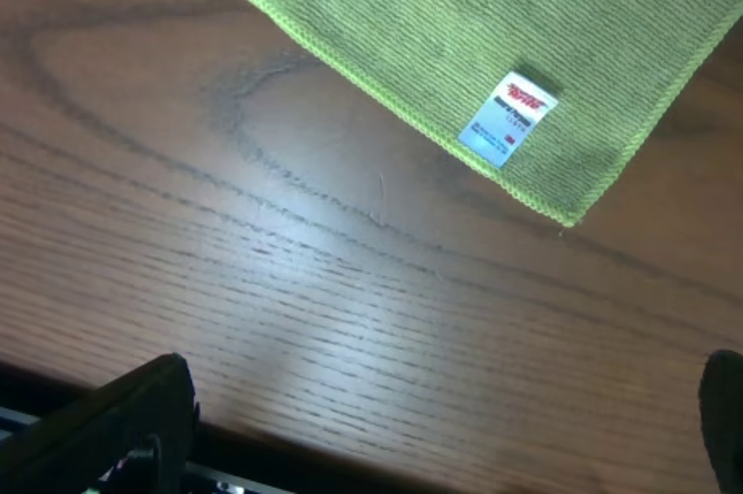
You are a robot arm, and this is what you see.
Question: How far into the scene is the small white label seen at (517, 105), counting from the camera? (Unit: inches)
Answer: 8 inches

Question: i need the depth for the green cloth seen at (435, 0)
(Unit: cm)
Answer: 20 centimeters

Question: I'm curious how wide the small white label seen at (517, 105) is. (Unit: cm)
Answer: 2 centimeters

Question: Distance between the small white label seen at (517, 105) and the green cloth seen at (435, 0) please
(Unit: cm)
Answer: 5 centimeters

